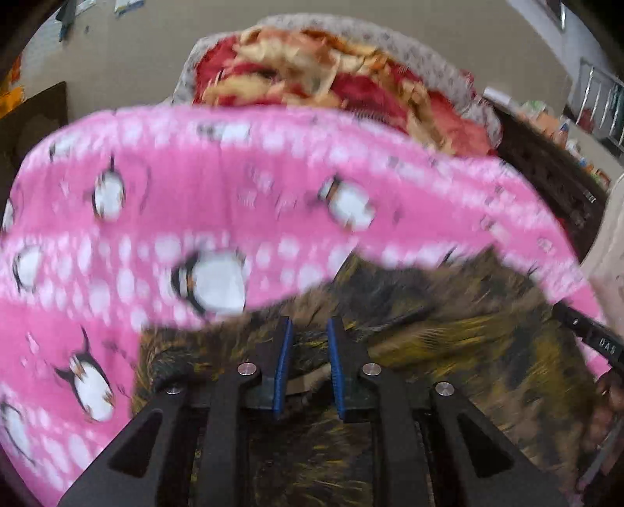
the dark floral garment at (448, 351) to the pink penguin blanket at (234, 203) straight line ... 169 mm
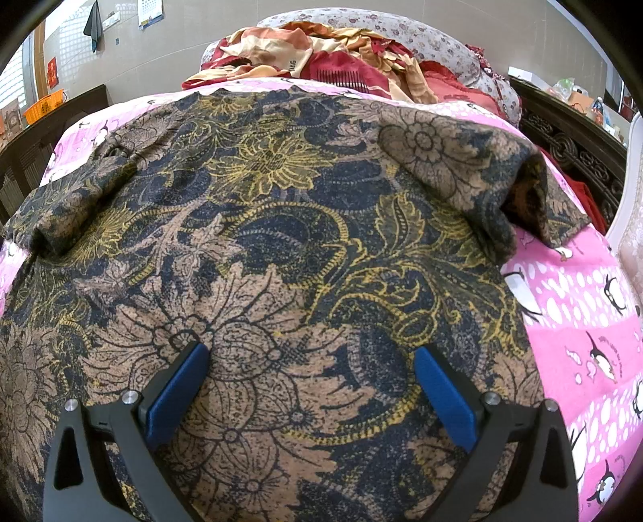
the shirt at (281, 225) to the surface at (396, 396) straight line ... 111 mm
